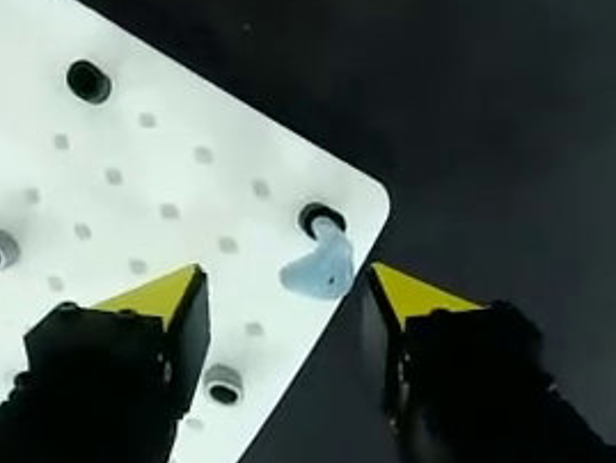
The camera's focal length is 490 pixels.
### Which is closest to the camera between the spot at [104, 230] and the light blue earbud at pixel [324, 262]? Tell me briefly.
The light blue earbud at pixel [324, 262], I think.

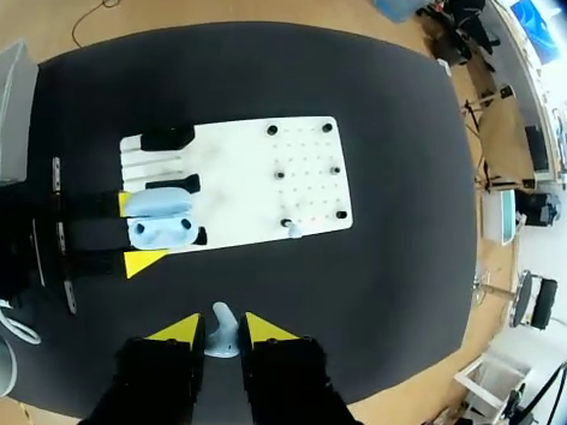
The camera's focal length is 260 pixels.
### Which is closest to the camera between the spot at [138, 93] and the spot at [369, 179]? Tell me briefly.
The spot at [138, 93], I think.

